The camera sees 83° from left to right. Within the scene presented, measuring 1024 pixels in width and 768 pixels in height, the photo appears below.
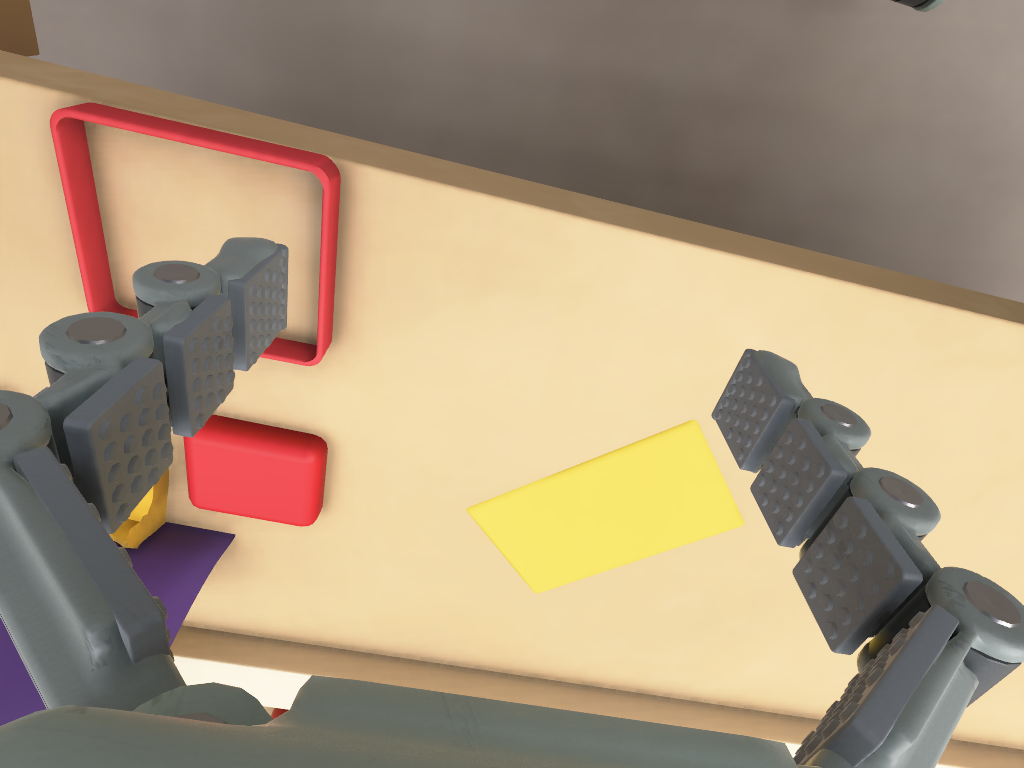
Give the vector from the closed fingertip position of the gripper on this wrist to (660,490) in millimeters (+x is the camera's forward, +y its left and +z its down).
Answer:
(168, -81, 71)

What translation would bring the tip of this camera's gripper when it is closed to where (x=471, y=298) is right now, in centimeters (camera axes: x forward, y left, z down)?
(10.7, 1.9, -2.6)

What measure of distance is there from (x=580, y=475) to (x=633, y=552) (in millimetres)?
71

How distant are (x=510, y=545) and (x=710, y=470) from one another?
0.406 feet

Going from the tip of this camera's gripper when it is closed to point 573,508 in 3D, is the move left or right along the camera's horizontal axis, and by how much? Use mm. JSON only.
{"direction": "right", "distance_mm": 34}

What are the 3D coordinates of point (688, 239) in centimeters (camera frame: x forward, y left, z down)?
(24.5, -7.5, -6.2)

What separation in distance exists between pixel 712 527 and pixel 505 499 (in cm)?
12.1

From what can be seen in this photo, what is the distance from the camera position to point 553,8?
815 millimetres

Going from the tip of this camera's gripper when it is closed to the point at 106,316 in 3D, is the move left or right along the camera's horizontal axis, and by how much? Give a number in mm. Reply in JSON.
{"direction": "left", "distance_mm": 69}

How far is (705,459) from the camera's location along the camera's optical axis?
0.304 m

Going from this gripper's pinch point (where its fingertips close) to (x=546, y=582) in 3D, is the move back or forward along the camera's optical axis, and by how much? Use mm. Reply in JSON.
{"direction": "forward", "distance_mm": 213}

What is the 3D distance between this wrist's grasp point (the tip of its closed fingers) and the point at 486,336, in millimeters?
119

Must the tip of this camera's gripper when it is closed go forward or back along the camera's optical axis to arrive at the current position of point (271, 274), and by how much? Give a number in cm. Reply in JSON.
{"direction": "back", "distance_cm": 2.1}

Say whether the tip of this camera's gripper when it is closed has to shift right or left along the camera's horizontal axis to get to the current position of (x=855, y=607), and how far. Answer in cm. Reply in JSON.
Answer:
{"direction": "right", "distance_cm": 5.7}

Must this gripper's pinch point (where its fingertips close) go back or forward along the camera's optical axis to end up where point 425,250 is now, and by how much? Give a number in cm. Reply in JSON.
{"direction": "forward", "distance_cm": 9.5}

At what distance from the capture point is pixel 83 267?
9.27 inches

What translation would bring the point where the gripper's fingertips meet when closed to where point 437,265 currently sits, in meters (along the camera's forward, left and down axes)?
(0.099, 0.033, -0.039)

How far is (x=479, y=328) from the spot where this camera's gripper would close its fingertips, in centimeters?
11.7

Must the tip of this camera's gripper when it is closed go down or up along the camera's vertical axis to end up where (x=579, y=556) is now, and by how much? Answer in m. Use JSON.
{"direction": "down", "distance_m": 0.117}

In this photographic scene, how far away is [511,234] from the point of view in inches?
9.45
